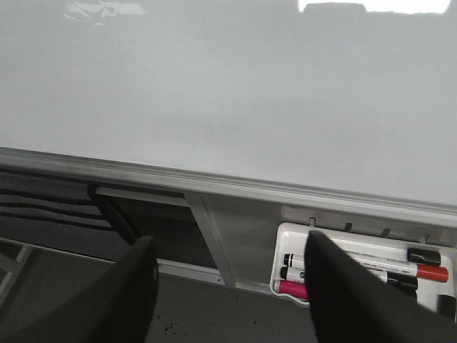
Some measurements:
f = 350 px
Query: The gripper must shift which way to line up with the marker at pixel (288, 287), left or right?
Result: Right
Query: Vertically, in the gripper's view, how far is the marker at pixel (288, 287) from the jaws' center line, in centimeters? No need to be exact. Say it as you would aloud.
Result: Nineteen centimetres down
Query: How far in front of the tool tip does the marker at pixel (288, 287) sit along the approach axis, ignoring sideways offset, in centimeters? No need to be exact. Say it as you would aloud.
Result: Twenty-two centimetres
